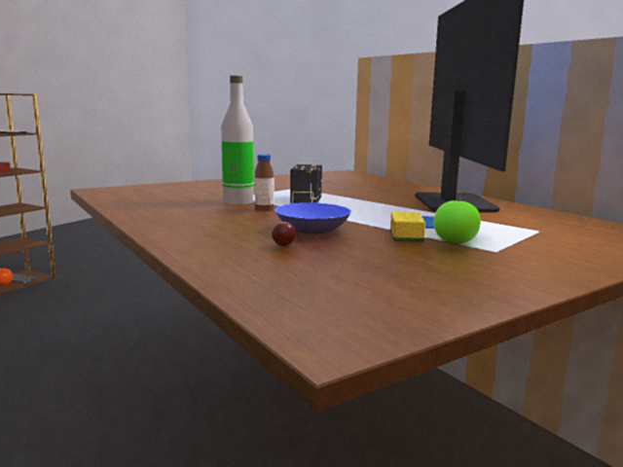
Quick one: the sponge at pixel column 407, row 227 nearer the lens than the bowl at pixel column 313, row 212? Answer yes or no. Answer: Yes
What's the range from the camera to the point at column 439, row 436, in feet? A rough figure will do. Answer: Around 5 ft
Depth-wise, which is further back, the point at column 142, row 465 or the point at column 58, row 289? Answer: The point at column 58, row 289
Now find how far the sponge at pixel column 407, row 227 is from the point at column 33, row 316. (Unit: feet) A rough figure will do. Answer: Around 6 ft
